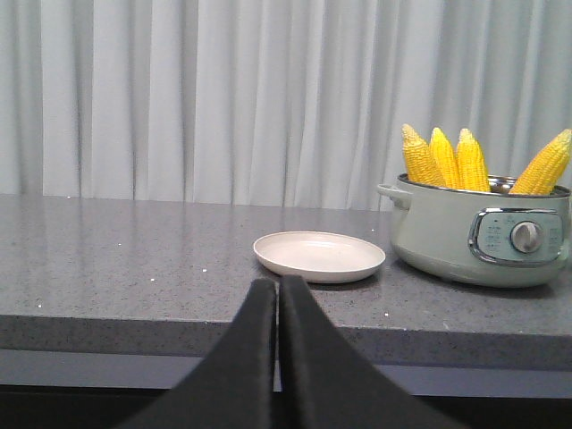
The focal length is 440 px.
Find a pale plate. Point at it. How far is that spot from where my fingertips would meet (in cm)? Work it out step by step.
Where the fingertips would meet: pixel (277, 306), depth ≈ 12.0 cm
Pale plate: pixel (320, 256), depth ≈ 68.5 cm
Ahead = object depth - fingertip depth = 68.5 - 12.0 = 56.5 cm
Right of the fingertips ≈ 6.8 cm
Down from the fingertips ≈ 6.5 cm
Distance = √(ahead² + right² + down²) = √(56.5² + 6.8² + 6.5²) = 57.3 cm
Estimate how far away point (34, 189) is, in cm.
111.4
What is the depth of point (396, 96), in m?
1.065
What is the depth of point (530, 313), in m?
0.539
